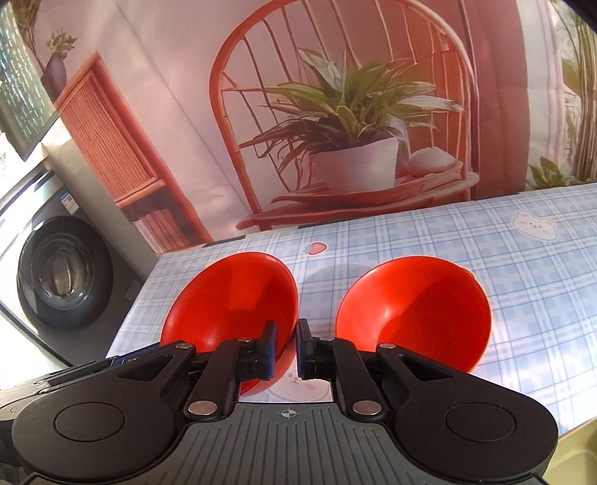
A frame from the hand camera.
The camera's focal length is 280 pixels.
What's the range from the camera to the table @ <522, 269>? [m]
0.214 metres
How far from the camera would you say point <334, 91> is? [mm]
341 millimetres
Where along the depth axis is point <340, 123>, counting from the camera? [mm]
374 millimetres
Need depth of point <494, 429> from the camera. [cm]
3.9 centimetres
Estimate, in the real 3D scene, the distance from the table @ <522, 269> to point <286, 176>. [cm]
38.1 centimetres
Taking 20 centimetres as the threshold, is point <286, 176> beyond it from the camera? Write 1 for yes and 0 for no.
1
